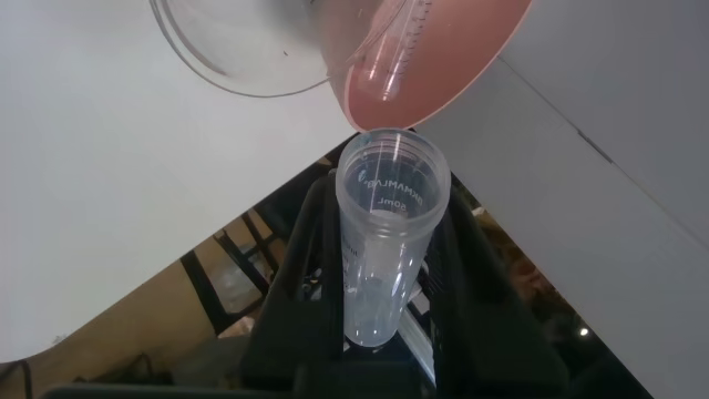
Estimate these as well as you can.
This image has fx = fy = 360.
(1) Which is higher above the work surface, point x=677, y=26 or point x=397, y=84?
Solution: point x=677, y=26
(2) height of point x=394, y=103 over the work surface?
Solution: approx. 5.5cm
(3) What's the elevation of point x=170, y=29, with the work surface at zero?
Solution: approx. 0.0cm
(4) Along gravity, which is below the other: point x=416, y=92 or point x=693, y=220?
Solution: point x=416, y=92
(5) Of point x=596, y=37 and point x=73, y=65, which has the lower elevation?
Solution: point x=73, y=65
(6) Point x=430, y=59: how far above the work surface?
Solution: approx. 4.2cm
